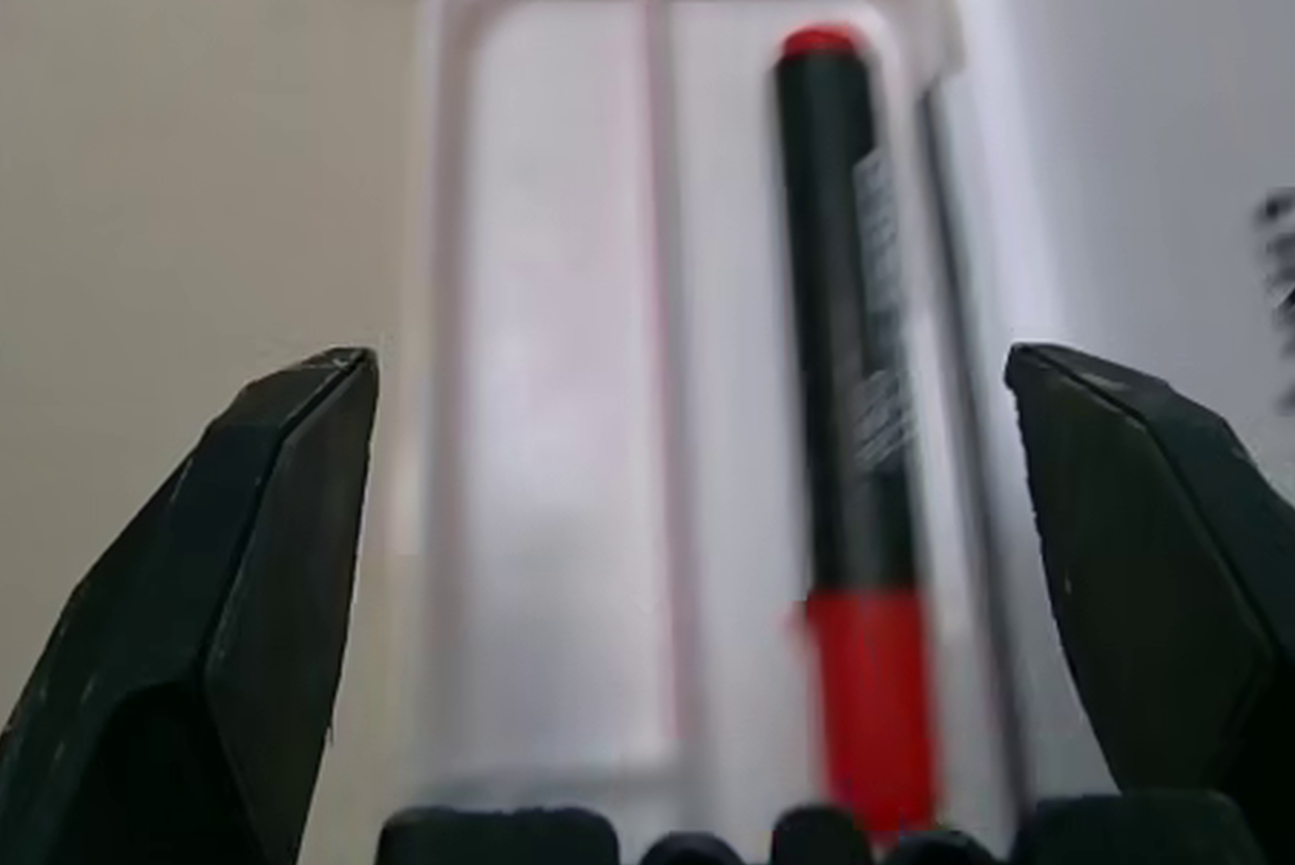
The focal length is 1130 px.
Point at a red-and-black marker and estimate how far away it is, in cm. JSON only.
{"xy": [857, 357], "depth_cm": 16.5}
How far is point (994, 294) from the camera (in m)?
0.171
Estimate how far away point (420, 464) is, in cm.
17.0
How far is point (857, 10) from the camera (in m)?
0.199
